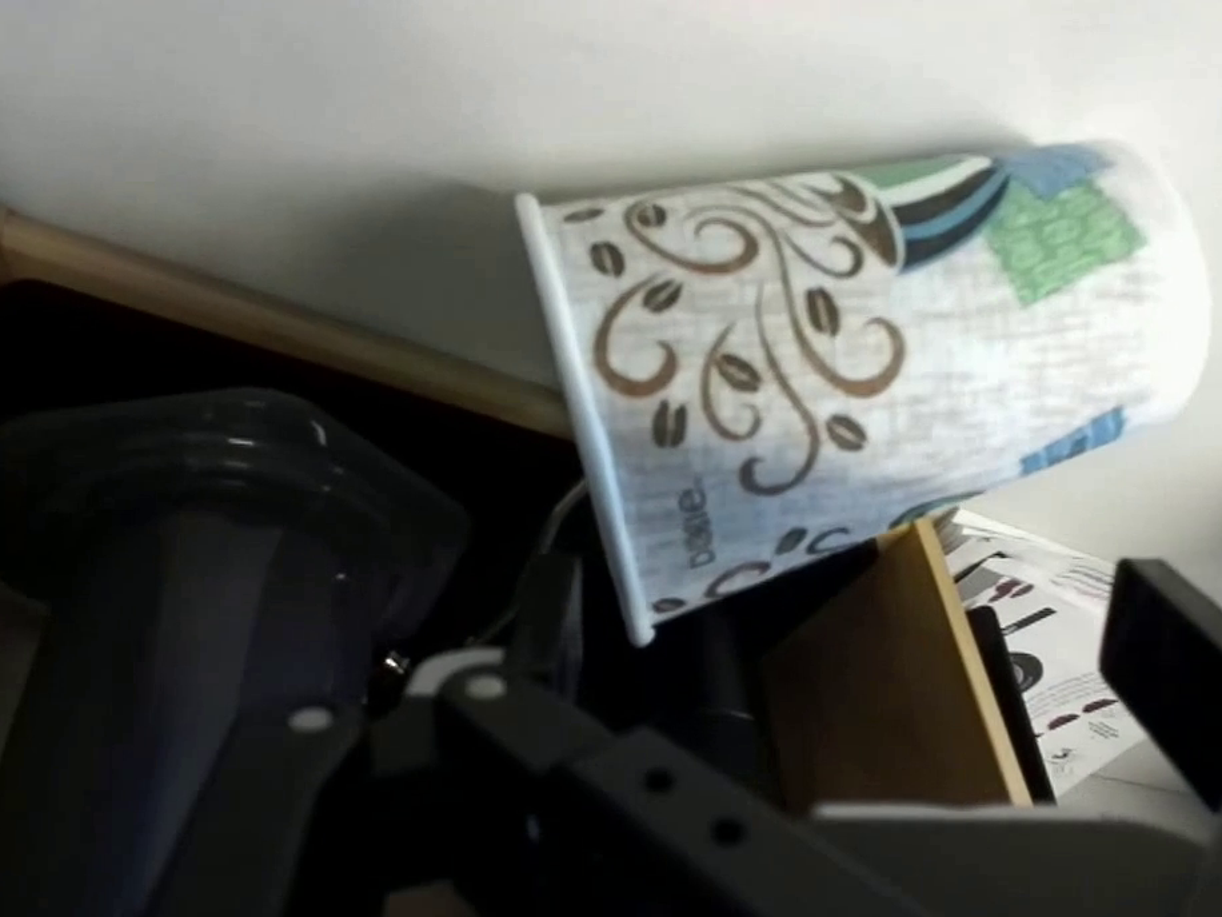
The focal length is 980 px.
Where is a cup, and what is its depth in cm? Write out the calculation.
Position in the image: (861, 361)
Endpoints: (572, 421), (1202, 255)
Span in pixels = sqrt((1202 - 572)**2 + (421 - 255)**2) = 652 px
True span ~ 11.5 cm
Distance from the camera = focal length * true span / span in pixels = 980 * 11.5 / 652 = 17.3 cm
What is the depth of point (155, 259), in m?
0.205
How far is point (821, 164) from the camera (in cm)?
20.5
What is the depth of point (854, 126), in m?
0.198
